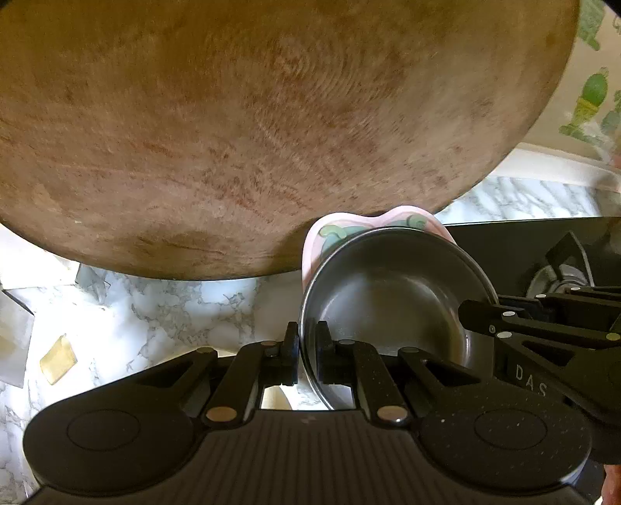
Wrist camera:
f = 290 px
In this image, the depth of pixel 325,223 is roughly 18.0 cm.
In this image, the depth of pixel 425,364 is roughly 8.4 cm.
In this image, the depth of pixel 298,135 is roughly 13.5 cm.
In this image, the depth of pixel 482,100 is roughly 12.9 cm.
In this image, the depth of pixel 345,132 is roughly 14.0 cm.
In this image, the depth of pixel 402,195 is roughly 20.0 cm.
